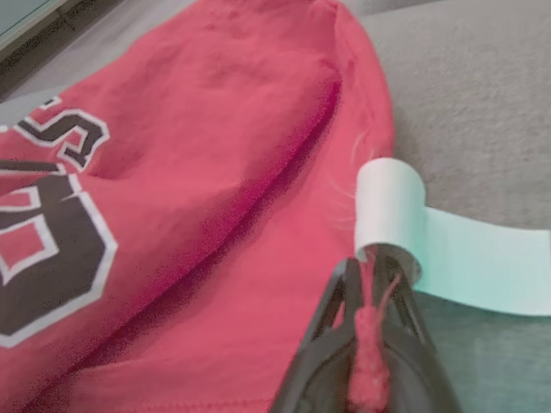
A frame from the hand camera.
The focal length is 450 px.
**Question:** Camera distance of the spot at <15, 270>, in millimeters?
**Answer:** Estimated at 129mm.

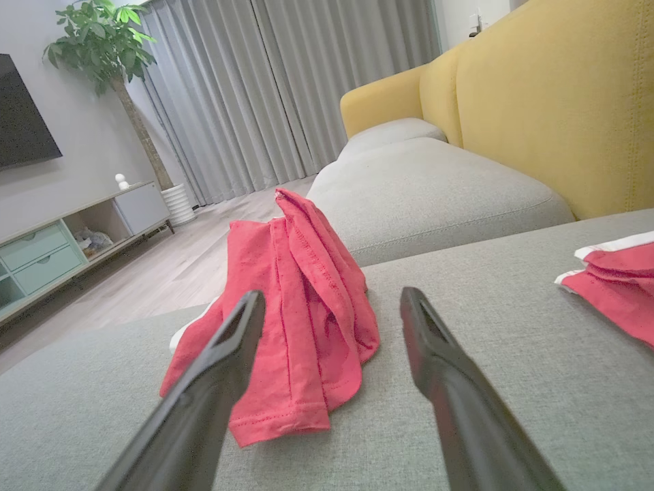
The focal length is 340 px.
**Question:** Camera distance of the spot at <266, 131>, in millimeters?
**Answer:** Estimated at 3701mm.

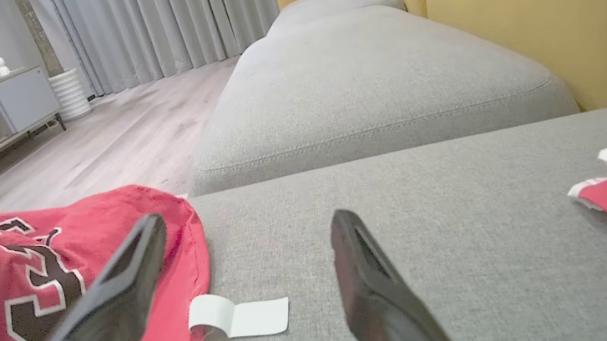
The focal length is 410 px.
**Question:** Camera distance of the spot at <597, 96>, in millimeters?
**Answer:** Estimated at 585mm.

